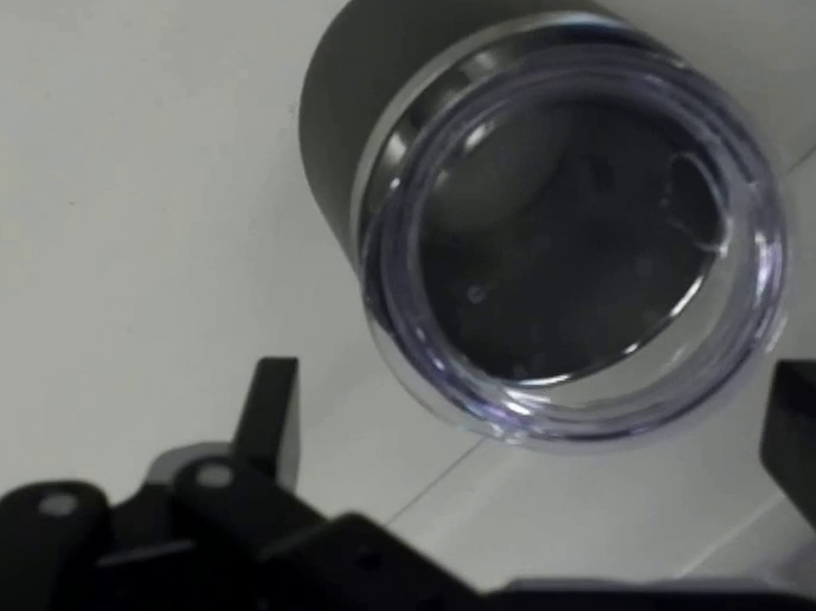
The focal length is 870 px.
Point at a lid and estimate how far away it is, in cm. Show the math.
Pixel: (574, 248)
Endpoints: (397, 371), (751, 136)
Span in the image = √((751 - 397)² + (371 - 136)²) = 425 px
True span ≈ 8.4 cm
Distance from the camera = focal length · true span / span in the image = 870 · 8.4 / 425 = 17.2 cm
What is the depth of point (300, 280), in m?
0.297
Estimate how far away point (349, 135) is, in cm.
18.1
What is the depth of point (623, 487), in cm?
36.2
